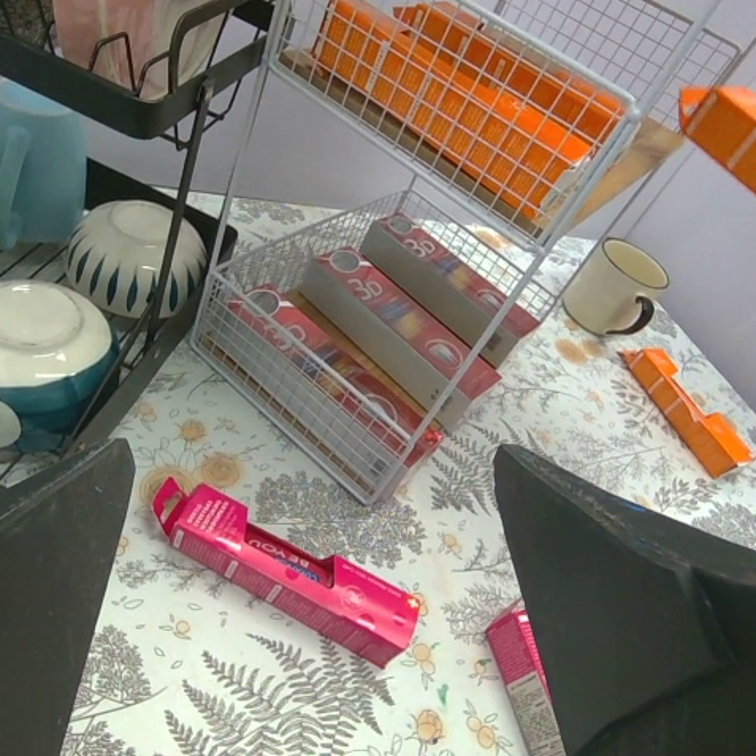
Q1. Which side of the white mug do I nudge, right or left, so it ends up farther from the middle of the image?
A: left
B: right
A1. A

Q2. Hit the white mug sideways toward the nearest side edge of the frame. Which way is that, left or right?
A: right
B: left
A2. A

